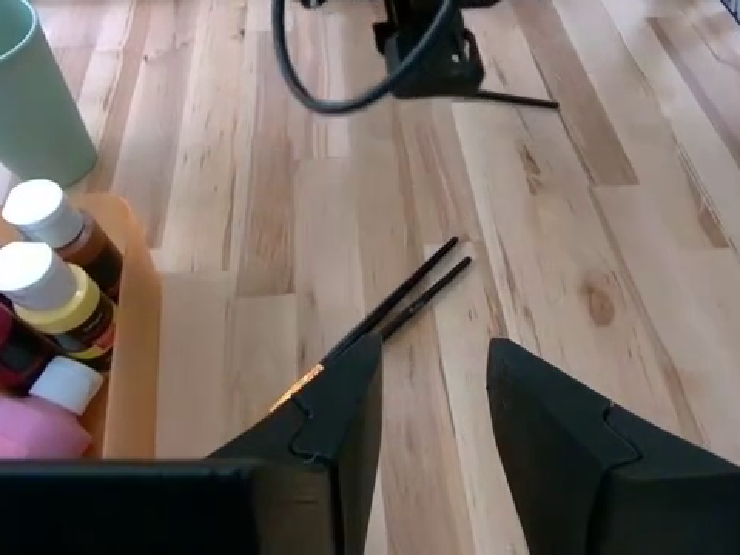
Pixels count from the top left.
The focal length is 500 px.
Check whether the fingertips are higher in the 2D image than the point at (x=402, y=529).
Yes
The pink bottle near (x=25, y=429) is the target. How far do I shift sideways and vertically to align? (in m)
0.181 m to the left, 0.087 m down
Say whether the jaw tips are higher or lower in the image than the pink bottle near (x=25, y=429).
Higher
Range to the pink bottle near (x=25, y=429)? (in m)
Roughly 0.230 m
